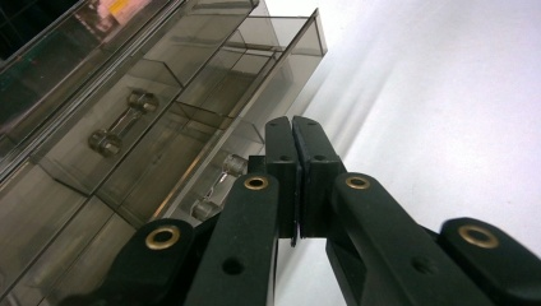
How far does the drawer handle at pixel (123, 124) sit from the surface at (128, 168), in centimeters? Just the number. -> 2.6
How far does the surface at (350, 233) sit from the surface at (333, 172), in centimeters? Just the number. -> 2.1
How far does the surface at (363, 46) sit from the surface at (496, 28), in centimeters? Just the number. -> 8.9
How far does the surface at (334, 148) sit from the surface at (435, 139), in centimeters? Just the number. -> 5.9
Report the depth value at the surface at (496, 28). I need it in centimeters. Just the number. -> 19.1
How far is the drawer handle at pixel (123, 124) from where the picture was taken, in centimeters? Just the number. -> 12.7
